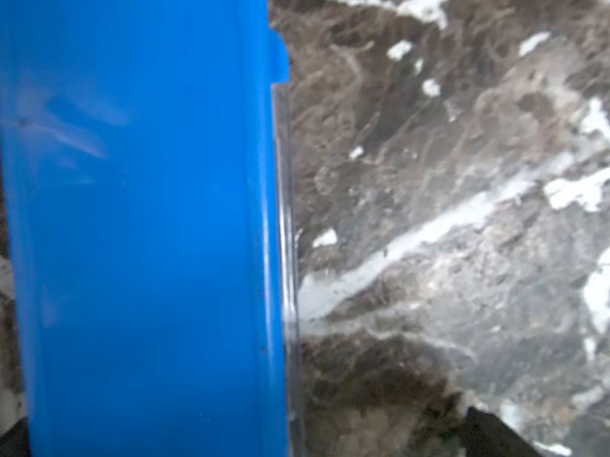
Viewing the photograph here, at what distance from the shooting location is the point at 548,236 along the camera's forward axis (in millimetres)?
105

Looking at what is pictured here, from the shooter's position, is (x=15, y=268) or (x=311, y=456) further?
(x=311, y=456)

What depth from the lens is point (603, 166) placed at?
10.4 centimetres

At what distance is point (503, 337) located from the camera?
10.7 cm

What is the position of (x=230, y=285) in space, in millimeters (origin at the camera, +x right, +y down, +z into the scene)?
(-14, 9, 75)

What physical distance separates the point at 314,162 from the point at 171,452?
0.198 feet

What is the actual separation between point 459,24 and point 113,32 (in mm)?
72

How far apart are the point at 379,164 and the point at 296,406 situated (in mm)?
54

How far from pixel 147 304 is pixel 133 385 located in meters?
0.014

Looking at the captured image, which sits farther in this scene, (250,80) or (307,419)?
(307,419)

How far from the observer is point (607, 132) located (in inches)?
4.06

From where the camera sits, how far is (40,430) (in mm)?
75

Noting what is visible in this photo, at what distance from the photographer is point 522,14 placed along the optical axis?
9.6 centimetres

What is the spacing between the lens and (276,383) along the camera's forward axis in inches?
3.13

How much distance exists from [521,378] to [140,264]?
91 millimetres

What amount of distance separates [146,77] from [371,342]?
0.072 m

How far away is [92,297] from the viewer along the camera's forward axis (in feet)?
0.236

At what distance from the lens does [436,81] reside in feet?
0.314

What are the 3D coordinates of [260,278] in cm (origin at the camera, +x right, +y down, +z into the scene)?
(-0.8, 0.8, 7.6)

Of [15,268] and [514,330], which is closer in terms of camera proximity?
[15,268]

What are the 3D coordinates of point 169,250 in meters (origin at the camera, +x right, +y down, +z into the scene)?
(-0.024, 0.004, 0.073)
